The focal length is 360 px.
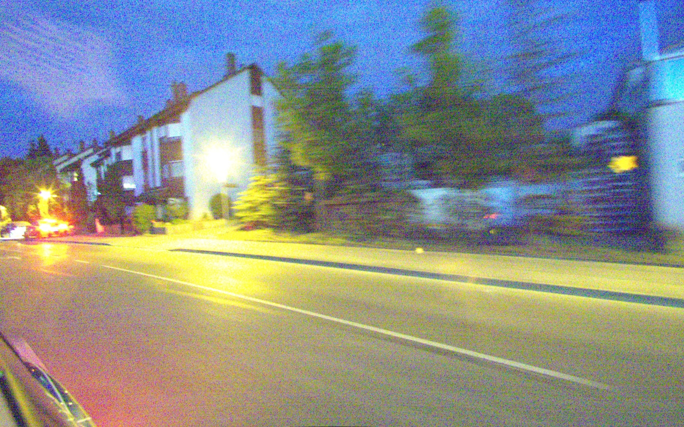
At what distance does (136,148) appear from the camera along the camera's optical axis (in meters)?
30.9

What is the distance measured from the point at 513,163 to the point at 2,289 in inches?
476

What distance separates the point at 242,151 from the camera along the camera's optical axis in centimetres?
2729

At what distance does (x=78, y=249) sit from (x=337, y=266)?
56.0ft

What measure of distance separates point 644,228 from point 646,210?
1.07 metres

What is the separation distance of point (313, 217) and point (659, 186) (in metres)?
15.0

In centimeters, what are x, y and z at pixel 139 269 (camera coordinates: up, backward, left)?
(-165, -1053, 586)

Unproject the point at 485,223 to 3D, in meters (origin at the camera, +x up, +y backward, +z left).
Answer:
(-0.31, -10.21, -4.28)

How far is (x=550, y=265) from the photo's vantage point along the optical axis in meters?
7.93

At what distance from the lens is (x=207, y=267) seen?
34.6 feet

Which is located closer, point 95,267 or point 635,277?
point 635,277

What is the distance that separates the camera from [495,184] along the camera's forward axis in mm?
10047

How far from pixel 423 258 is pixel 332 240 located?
459 centimetres

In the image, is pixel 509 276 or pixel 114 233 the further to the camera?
pixel 114 233

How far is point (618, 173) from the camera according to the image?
16662mm

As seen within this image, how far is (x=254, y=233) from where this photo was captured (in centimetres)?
1734

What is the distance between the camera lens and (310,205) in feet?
57.7

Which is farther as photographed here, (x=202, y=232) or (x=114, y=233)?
(x=114, y=233)

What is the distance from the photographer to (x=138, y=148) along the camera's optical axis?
30581mm

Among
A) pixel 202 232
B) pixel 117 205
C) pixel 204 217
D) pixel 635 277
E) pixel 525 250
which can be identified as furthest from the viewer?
pixel 117 205

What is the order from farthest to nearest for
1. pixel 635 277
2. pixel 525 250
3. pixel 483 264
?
pixel 525 250, pixel 483 264, pixel 635 277

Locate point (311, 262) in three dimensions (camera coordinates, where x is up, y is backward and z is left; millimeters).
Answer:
(-1433, -10342, 739)

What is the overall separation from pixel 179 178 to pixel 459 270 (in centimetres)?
2281
